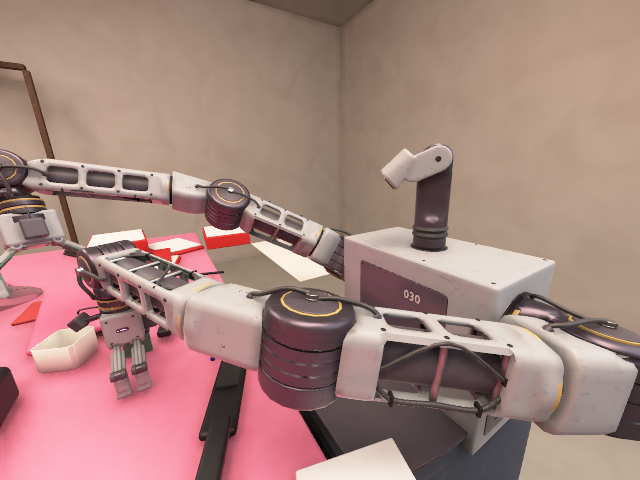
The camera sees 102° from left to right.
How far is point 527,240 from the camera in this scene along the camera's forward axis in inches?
80.65

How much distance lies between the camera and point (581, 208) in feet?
5.75

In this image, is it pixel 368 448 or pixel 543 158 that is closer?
pixel 368 448

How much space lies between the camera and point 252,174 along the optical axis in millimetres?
3346

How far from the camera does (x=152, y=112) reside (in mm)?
2691

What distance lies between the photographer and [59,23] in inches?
88.12

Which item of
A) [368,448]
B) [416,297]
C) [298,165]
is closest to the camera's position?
[368,448]

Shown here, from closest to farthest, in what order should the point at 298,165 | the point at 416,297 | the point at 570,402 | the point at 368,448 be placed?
1. the point at 570,402
2. the point at 368,448
3. the point at 416,297
4. the point at 298,165

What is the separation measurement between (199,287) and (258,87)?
3.48 m

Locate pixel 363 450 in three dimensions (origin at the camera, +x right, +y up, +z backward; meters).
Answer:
(0.059, -0.284, -0.349)

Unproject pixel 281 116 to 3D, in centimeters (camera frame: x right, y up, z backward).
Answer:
(-50.3, 161.5, -337.9)

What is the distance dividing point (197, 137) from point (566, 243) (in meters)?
3.55

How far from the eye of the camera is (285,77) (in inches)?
129.95

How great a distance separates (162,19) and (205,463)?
3.64m

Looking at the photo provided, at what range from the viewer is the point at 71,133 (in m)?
2.42

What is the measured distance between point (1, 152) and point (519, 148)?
2.67 meters

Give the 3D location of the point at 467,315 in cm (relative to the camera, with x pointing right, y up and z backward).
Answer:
(21.4, -11.0, -37.5)

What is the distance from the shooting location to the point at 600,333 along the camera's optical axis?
0.953ft

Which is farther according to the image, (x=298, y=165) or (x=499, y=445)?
(x=298, y=165)

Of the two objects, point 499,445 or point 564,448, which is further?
point 564,448

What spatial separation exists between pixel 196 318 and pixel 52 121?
10.757 ft

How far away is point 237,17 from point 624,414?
155.55 inches

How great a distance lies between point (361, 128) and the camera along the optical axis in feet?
11.42
